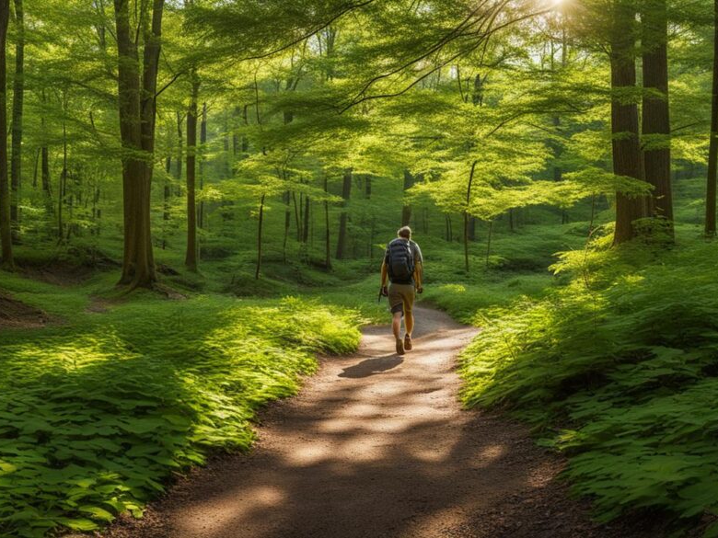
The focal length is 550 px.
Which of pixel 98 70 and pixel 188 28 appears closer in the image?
pixel 188 28

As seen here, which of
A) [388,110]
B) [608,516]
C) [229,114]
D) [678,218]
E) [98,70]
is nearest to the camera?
[608,516]

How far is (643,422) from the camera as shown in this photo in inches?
129

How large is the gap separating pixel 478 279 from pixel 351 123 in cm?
1678

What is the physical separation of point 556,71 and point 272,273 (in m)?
19.0

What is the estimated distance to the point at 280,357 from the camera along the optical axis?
755cm

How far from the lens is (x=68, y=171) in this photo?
24045 millimetres

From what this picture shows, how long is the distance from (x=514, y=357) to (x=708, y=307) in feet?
7.17

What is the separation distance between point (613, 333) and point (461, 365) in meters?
3.18

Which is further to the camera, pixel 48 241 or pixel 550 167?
pixel 550 167

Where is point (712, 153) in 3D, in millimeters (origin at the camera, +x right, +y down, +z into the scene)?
(5976, -1959, 9320)

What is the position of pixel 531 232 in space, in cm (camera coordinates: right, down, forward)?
(1102, -235, 3518)

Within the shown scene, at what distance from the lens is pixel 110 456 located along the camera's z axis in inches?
150

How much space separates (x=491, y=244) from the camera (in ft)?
104

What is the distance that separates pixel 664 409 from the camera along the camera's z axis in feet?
10.2

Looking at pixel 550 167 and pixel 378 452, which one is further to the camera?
pixel 550 167

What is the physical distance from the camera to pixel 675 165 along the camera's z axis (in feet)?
76.2

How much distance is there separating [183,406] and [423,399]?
2.81 metres

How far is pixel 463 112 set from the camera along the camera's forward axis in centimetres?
1470

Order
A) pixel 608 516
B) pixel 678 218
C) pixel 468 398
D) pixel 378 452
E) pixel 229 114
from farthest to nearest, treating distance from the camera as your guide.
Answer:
pixel 229 114 → pixel 678 218 → pixel 468 398 → pixel 378 452 → pixel 608 516

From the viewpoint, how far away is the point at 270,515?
351cm

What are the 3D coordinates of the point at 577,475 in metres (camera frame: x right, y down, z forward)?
(1.26, 1.19, 3.17)

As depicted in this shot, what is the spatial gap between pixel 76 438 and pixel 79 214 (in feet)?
67.2
